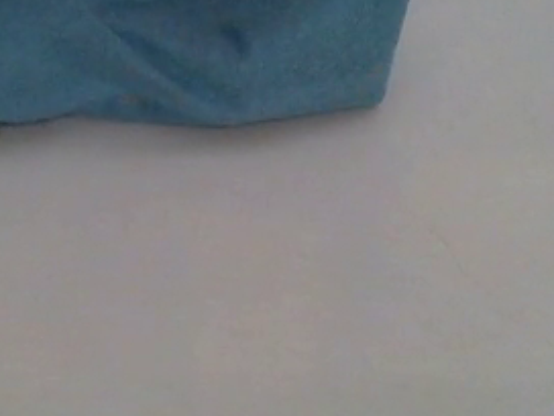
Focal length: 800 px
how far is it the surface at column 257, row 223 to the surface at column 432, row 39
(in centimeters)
9.2 cm

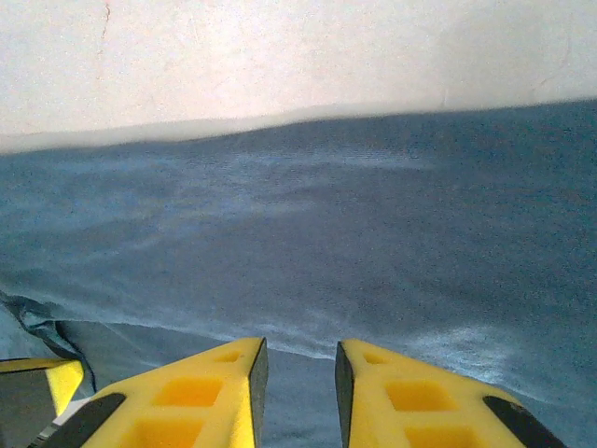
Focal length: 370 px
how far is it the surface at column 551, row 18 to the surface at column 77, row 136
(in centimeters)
21.3 cm

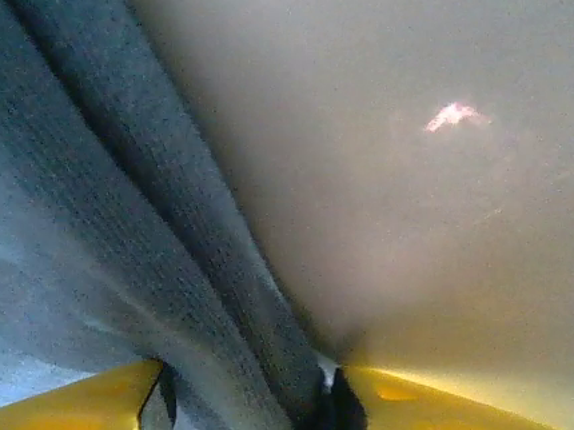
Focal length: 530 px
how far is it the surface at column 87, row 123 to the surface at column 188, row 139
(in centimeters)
1.6 cm

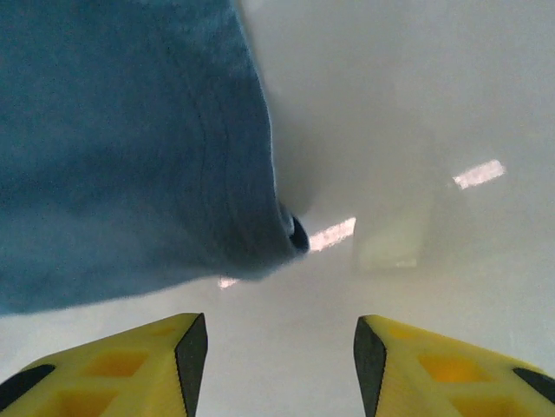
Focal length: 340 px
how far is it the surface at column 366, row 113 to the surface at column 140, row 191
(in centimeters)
6.5 cm

